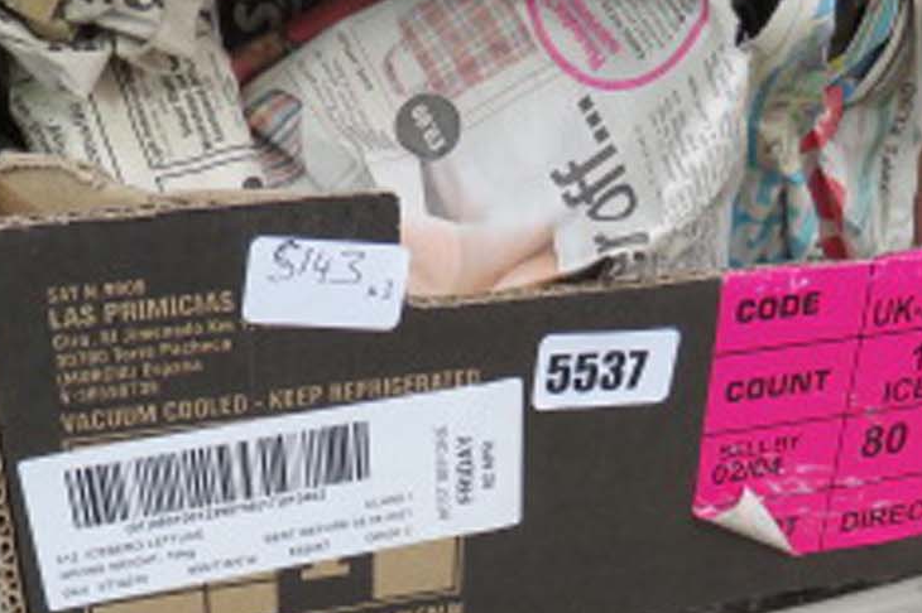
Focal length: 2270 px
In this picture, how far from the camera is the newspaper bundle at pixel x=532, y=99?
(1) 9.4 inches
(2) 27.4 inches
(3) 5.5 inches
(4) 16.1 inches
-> (2) 27.4 inches
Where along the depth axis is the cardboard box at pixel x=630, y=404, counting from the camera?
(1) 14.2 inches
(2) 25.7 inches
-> (2) 25.7 inches
